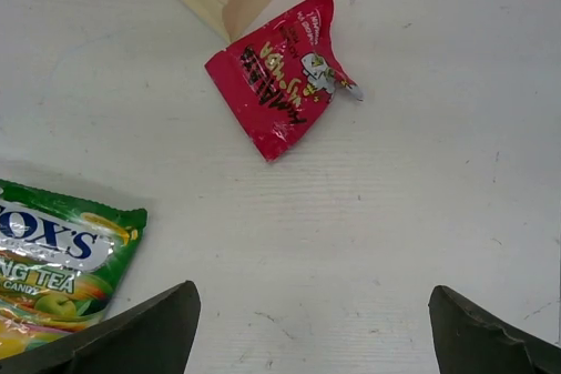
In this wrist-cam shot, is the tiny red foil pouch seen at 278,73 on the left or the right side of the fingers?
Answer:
Looks like left.
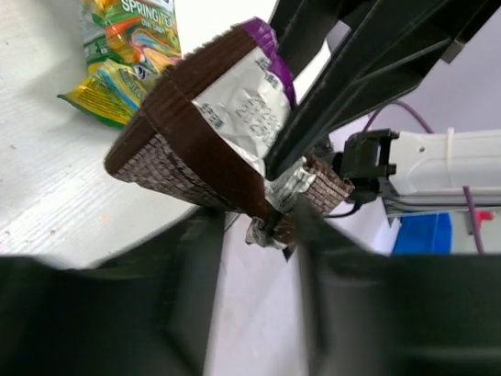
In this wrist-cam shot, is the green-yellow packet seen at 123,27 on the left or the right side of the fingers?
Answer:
Looks like left.
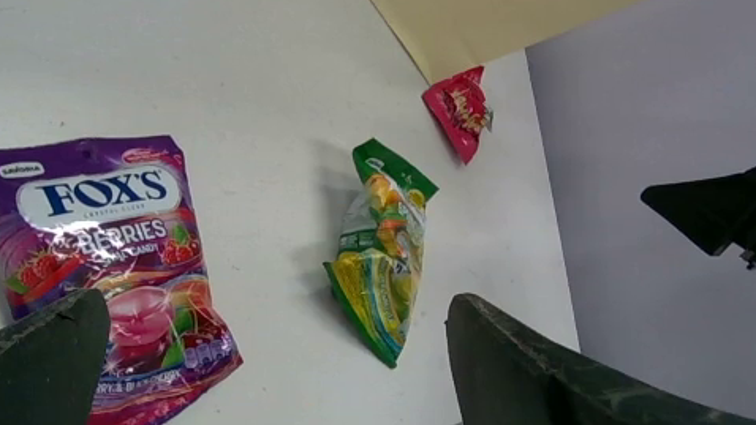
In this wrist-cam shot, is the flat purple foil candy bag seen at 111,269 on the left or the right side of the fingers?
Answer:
Looks like left.
